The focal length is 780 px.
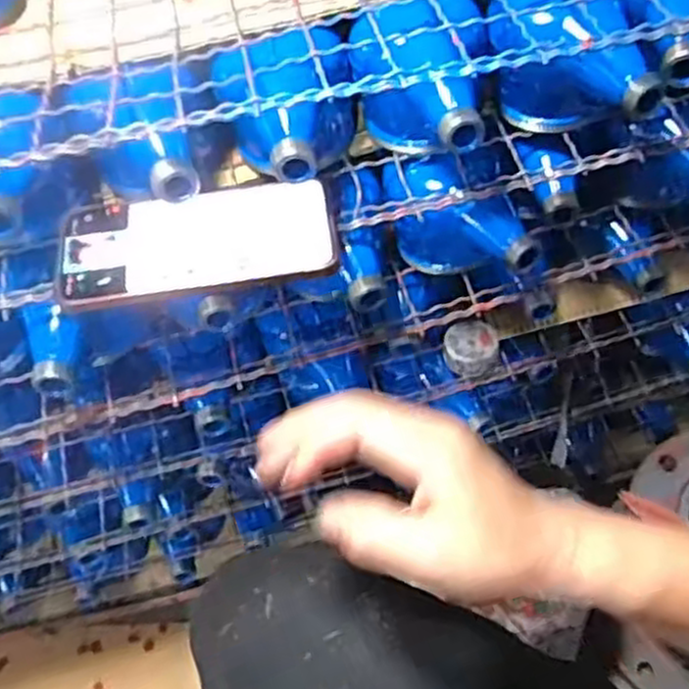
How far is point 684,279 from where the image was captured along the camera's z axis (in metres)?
0.67

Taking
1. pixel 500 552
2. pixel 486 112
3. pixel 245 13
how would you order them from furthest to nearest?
pixel 486 112 → pixel 245 13 → pixel 500 552

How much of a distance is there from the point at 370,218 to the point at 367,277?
38 millimetres

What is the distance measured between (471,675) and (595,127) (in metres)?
0.39

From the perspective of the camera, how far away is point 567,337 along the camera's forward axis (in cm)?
68.0

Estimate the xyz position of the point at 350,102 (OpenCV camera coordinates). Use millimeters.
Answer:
(5, -156, 509)

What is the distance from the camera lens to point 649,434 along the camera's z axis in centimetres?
84.7

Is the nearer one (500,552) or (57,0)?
(500,552)

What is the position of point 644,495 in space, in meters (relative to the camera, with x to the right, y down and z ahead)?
(0.288, 0.145, 0.720)

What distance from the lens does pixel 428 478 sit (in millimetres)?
345

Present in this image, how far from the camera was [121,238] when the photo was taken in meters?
0.48

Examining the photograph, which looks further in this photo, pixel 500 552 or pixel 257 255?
pixel 257 255

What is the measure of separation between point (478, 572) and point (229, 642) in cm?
19.9

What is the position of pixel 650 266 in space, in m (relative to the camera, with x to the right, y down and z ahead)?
(0.238, -0.061, 0.587)

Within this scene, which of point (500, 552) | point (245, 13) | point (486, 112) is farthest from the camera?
point (486, 112)

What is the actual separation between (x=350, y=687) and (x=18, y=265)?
33.0 cm

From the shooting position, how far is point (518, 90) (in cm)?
49.2

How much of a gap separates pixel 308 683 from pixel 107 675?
21.63 inches

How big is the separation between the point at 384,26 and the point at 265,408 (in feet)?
1.10

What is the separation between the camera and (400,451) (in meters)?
0.35

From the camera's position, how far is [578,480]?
875 mm

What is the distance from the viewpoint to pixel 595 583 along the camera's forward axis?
0.36 metres
